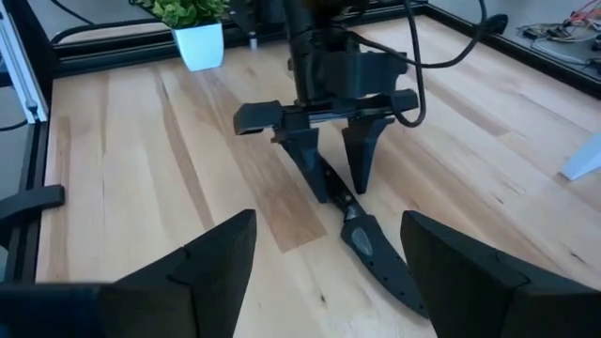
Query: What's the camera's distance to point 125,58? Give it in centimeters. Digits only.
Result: 47.6
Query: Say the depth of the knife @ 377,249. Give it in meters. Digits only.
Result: 0.261
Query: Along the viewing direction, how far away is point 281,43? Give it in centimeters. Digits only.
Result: 55.3
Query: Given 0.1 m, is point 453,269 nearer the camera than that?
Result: yep
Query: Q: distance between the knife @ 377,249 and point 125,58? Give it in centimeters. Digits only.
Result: 46.8
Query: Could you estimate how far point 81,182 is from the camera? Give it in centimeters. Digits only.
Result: 31.0
